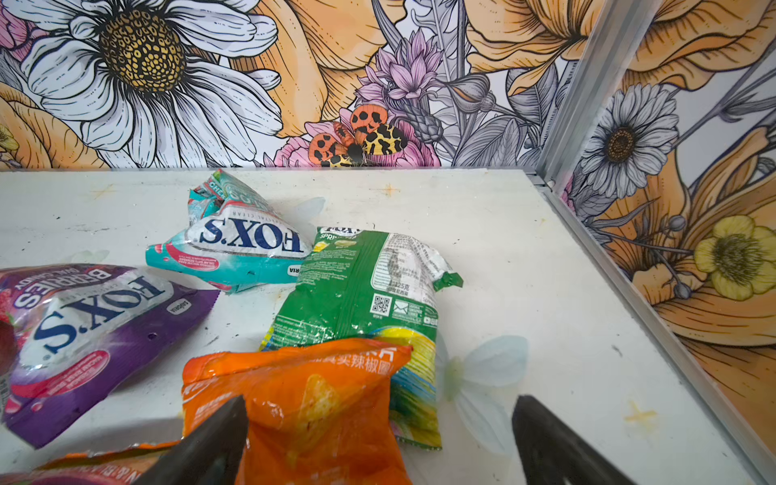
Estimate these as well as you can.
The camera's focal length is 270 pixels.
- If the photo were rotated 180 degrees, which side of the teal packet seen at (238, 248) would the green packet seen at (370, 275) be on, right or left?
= left
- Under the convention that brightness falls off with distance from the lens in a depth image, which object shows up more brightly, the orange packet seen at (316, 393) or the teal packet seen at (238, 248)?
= the orange packet
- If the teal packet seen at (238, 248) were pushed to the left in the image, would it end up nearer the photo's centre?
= no
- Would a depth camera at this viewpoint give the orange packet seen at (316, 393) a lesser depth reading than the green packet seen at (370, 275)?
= yes
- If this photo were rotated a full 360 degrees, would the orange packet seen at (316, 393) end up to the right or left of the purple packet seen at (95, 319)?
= right
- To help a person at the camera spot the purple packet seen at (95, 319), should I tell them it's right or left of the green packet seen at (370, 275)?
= left
